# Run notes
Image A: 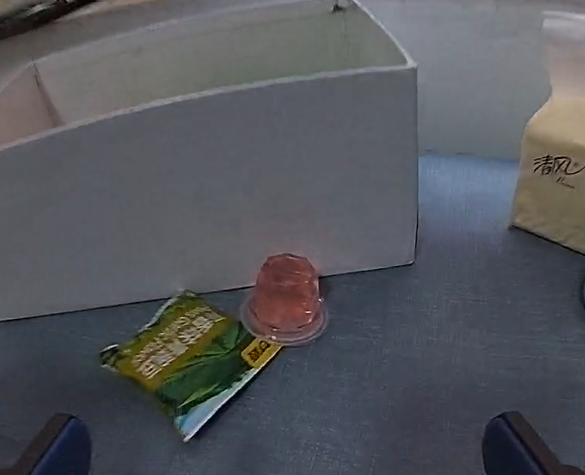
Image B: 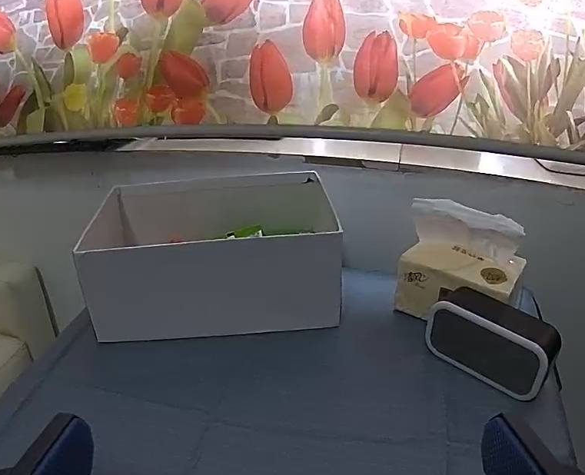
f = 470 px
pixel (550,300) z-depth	68 cm
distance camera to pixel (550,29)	51 cm
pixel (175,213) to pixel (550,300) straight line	60 cm
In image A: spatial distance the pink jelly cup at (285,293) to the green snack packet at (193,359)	6 cm
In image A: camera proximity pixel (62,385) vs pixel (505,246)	Pixel (62,385)
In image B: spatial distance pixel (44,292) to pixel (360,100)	82 cm
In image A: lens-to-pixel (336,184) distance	24 cm
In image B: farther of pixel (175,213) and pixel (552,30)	Pixel (175,213)
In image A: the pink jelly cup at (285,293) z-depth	24 cm
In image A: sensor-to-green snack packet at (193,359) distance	22 cm
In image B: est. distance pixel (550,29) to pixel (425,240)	33 cm
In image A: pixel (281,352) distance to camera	24 cm
